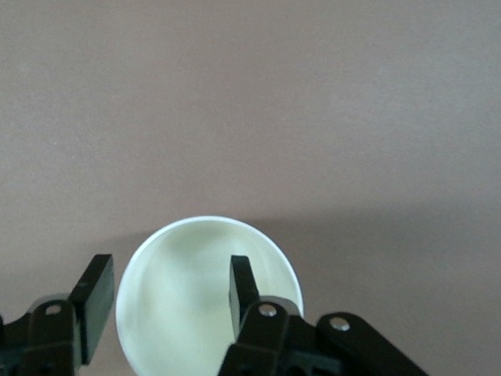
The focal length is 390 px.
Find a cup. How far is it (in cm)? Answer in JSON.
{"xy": [174, 316], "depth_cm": 20.2}
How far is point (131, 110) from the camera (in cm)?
25.2
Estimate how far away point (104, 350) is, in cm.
23.6
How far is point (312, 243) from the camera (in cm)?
24.3
